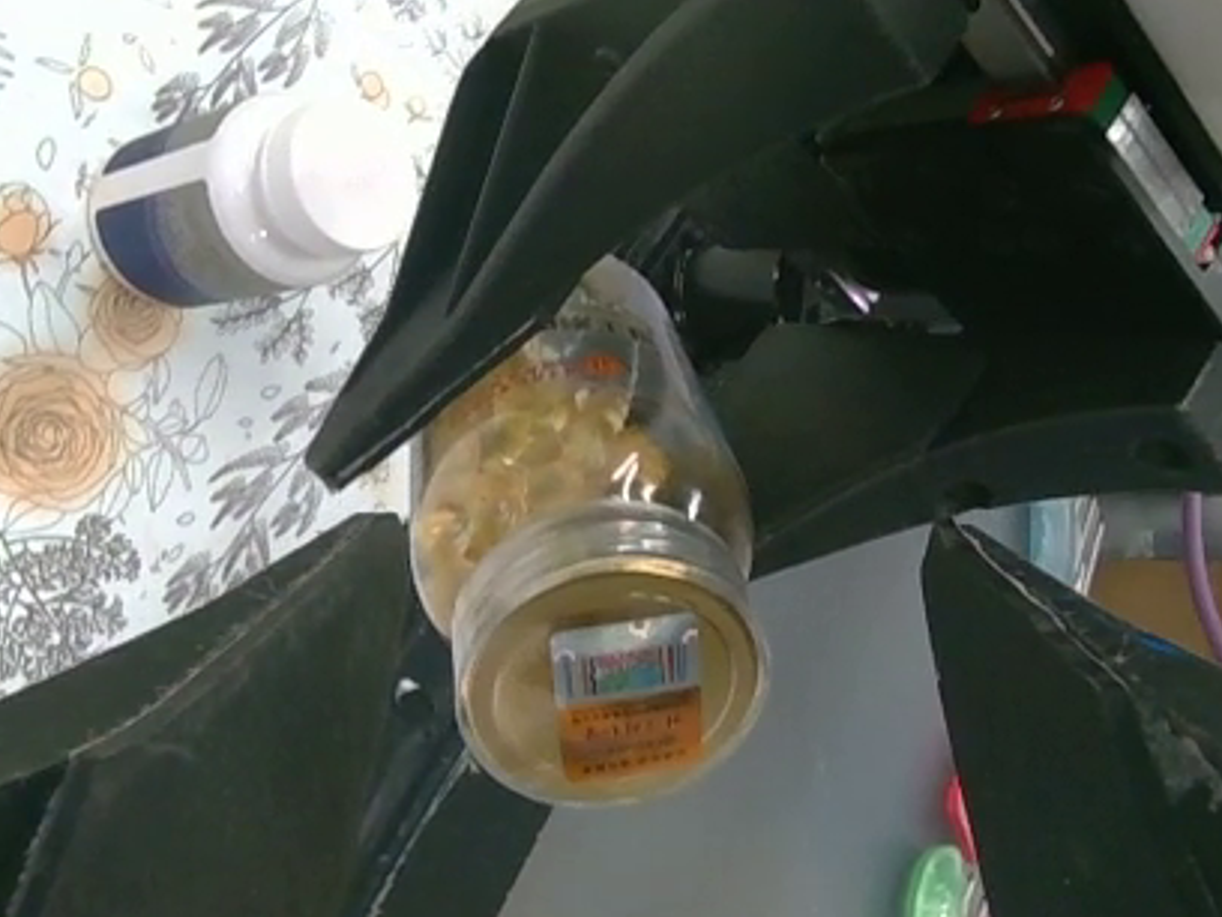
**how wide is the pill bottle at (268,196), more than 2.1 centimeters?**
Yes.

